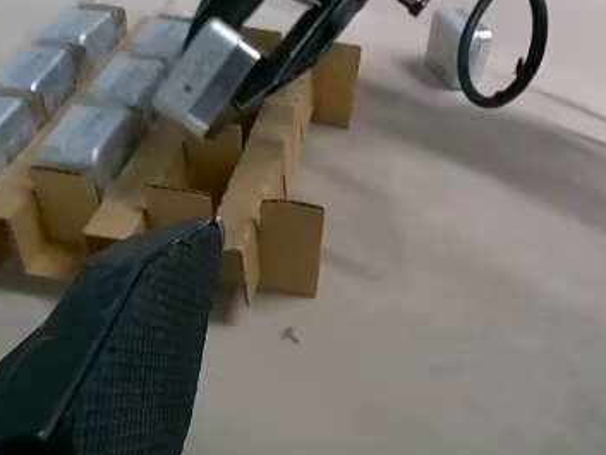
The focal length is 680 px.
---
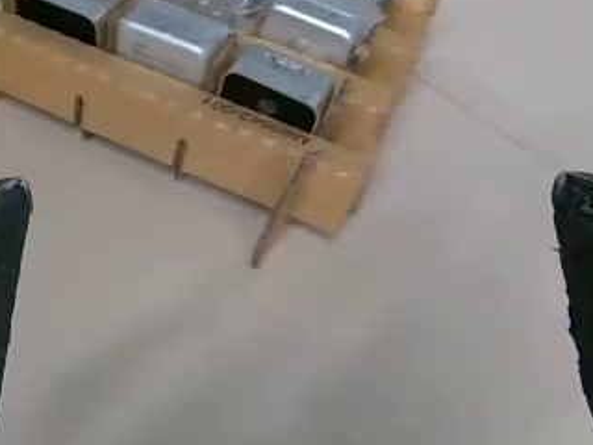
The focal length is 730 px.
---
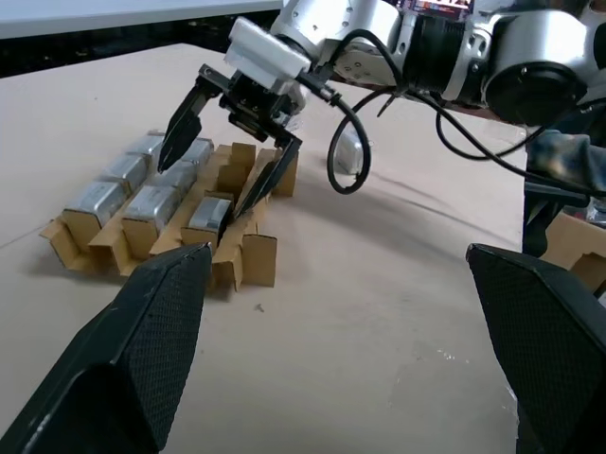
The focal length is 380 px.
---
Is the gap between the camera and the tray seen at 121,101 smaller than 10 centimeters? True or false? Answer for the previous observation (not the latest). False
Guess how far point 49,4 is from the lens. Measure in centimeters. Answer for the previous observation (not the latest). Somewhere near 28.4 centimeters.
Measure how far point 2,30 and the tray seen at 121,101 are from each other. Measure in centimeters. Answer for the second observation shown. Around 5.6 centimeters.
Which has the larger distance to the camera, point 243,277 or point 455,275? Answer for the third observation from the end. Point 455,275 is further away.
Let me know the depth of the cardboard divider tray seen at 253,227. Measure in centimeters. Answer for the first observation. It's 25.5 centimeters away.
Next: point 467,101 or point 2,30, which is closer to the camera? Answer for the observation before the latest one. Point 2,30 is the nearer one.
